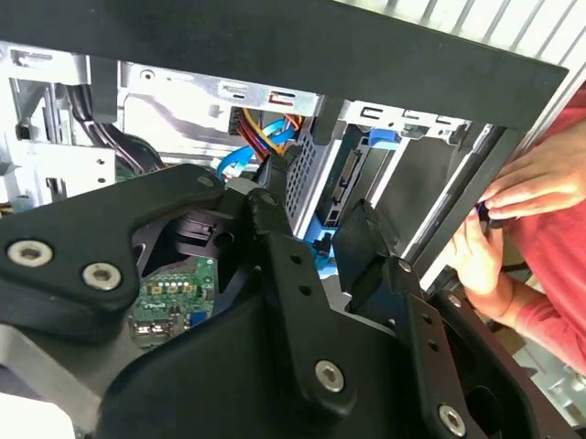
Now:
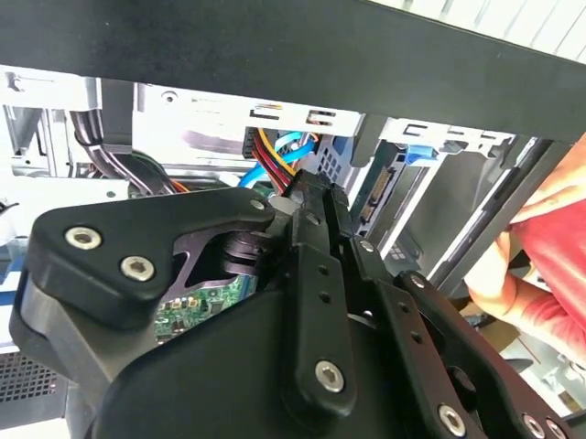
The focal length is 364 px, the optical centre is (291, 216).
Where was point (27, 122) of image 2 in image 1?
[30, 96]
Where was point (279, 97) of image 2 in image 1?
[242, 77]
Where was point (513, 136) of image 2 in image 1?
[468, 123]
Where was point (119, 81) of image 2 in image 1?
[104, 59]
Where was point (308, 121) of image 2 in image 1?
[270, 100]
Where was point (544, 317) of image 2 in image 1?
[538, 318]
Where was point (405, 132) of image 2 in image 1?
[362, 114]
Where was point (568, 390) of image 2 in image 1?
[575, 403]
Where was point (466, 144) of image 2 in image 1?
[427, 129]
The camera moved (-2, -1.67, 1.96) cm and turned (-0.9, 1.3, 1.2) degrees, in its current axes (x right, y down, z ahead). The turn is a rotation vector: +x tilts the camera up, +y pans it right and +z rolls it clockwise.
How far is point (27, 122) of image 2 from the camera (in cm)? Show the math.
Same point in image 1: (30, 96)
Lens distortion: small
Without the rotation = (30, 96) rotated by (0.9, -1.3, -1.2) degrees = (13, 93)
Shift in y = 93 - 122 = -29 px
Pixels from centre = 93 - 216 = -123 px
Depth = (focal length × move down - pixels from centre × move ahead) / shift = (364 × (-1.67) - (-123) × 1.96) / (-29) = (-607.88 - (-241.08)) / (-29) = -366.8 / (-29) = 12.6 cm
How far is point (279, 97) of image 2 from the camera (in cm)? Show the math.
Same point in image 1: (242, 77)
Lens distortion: small
Without the rotation = (242, 77) rotated by (0.9, -1.3, -1.2) degrees = (230, 71)
Shift in x = 230 - 279 = -49 px
Pixels from centre = 230 - 291 = -61 px
Depth = (focal length × move right - pixels from centre × move ahead) / shift = (364 × (-2) - (-61) × 1.96) / (-49) = (-728 - (-119.56)) / (-49) = -608.44 / (-49) = 12.4 cm
